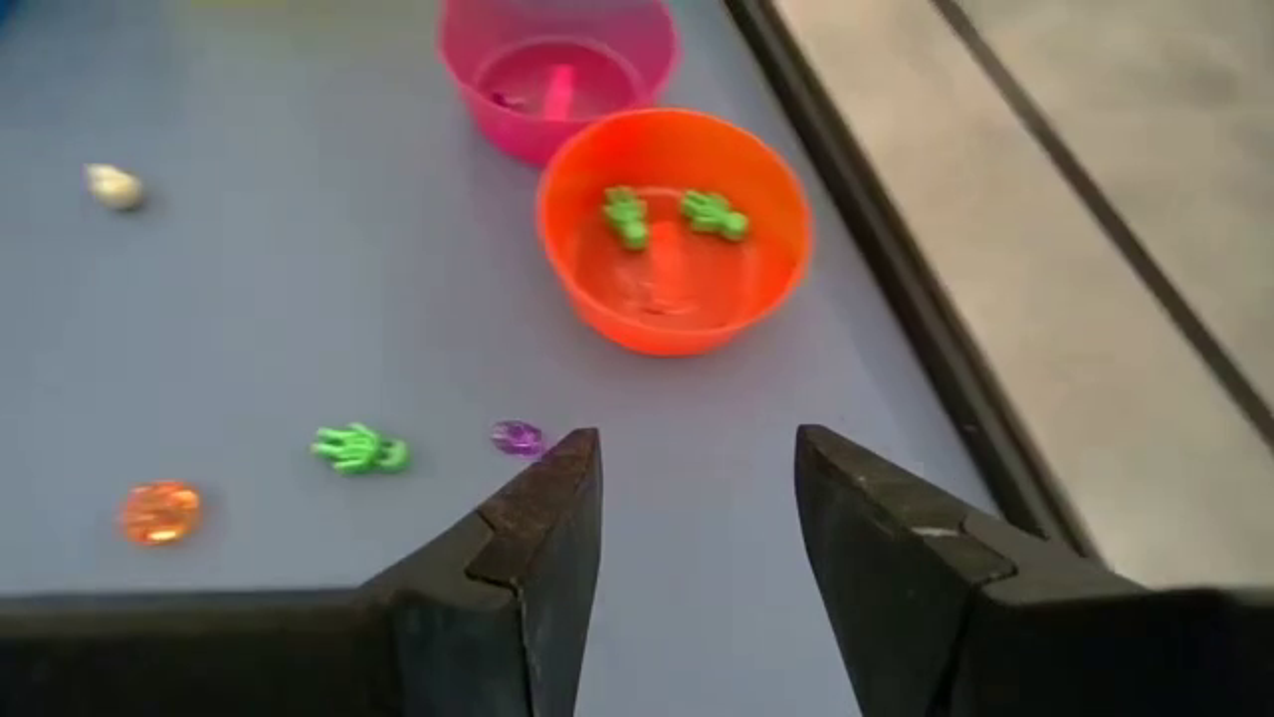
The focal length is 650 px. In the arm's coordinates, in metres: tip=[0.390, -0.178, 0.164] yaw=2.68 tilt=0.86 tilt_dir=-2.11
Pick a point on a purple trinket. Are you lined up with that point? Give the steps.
Purple trinket: at (514, 437)
Going straight down, the gripper lands at: (623, 599)
Gap right in the picture ≈ -0.048 m
Gap up in the picture ≈ 0.063 m
Picture right, in the arm's axes = (cos(yaw), sin(yaw)) = (cos(2.68), sin(2.68)) = (-0.895, 0.445)
Picture up, in the arm's axes = (-sin(yaw), cos(yaw)) = (-0.445, -0.895)
Move = gap right · picture right + gap up · picture up = -0.048 · (-0.895, 0.445) + 0.063 · (-0.445, -0.895) = (0.015, -0.078) m
Target = tip + move = (0.390, -0.178) + (0.015, -0.078) = (0.405, -0.256) m
Distance to move = √(0.015² + (-0.078)²) = 0.079 m
Lined up (within 0.02 m)? 0.079 ≥ 0.02, so no
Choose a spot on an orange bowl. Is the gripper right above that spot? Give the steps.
Orange bowl: at (669, 297)
Going straight down, the gripper lands at: (623, 599)
Gap right in the picture ≈ 0.019 m
Gap up in the picture ≈ 0.135 m
Picture right, in the arm's axes = (cos(yaw), sin(yaw)) = (cos(2.68), sin(2.68)) = (-0.895, 0.445)
Picture up, in the arm's axes = (-sin(yaw), cos(yaw)) = (-0.445, -0.895)
Move = gap right · picture right + gap up · picture up = 0.019 · (-0.895, 0.445) + 0.135 · (-0.445, -0.895) = (-0.077, -0.112) m
Target = tip + move = (0.390, -0.178) + (-0.077, -0.112) = (0.313, -0.290) m
Distance to move = √((-0.077)² + (-0.112)²) = 0.136 m
Lined up (within 0.02 m)? 0.136 ≥ 0.02, so no
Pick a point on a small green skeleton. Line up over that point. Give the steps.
Small green skeleton: at (361, 451)
Going straight down, the gripper lands at: (623, 599)
Gap right in the picture ≈ -0.107 m
Gap up in the picture ≈ 0.051 m
Picture right, in the arm's axes = (cos(yaw), sin(yaw)) = (cos(2.68), sin(2.68)) = (-0.895, 0.445)
Picture up, in the arm's axes = (-sin(yaw), cos(yaw)) = (-0.445, -0.895)
Move = gap right · picture right + gap up · picture up = -0.107 · (-0.895, 0.445) + 0.051 · (-0.445, -0.895) = (0.073, -0.093) m
Target = tip + move = (0.390, -0.178) + (0.073, -0.093) = (0.463, -0.271) m
Distance to move = √(0.073² + (-0.093)²) = 0.118 m
Lined up before the move (within 0.02 m)? 0.118 ≥ 0.02, so no
